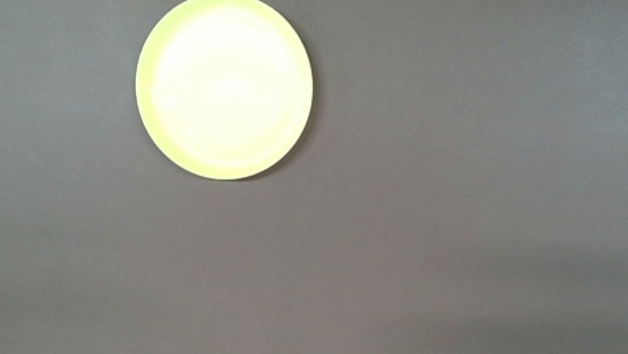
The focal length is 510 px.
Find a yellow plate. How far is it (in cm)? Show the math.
Location: (224, 79)
Edge pixels: (136, 85), (312, 85)
Span in the image = 312 - 136 = 176 px
Actual span ≈ 18.4 cm
Depth = focal length × actual span / span in the image = 510 × 18.4 / 176 = 53.3 cm
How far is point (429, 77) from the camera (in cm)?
51.4
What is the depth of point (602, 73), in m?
0.494
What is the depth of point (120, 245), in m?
0.590
